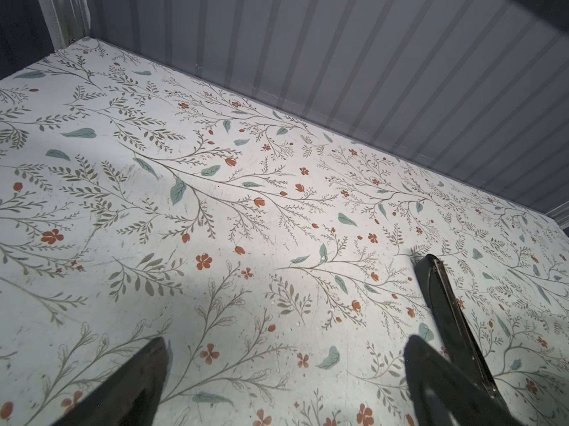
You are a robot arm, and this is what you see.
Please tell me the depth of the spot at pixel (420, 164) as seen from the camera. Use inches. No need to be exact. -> approximately 23 in
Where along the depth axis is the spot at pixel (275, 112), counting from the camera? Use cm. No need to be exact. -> approximately 46 cm
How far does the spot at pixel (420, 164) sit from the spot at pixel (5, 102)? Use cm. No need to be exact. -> approximately 73 cm
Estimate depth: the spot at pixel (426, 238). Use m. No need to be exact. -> approximately 0.39 m
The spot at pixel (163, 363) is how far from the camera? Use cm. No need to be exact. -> approximately 9 cm
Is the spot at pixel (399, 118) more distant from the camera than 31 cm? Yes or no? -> yes
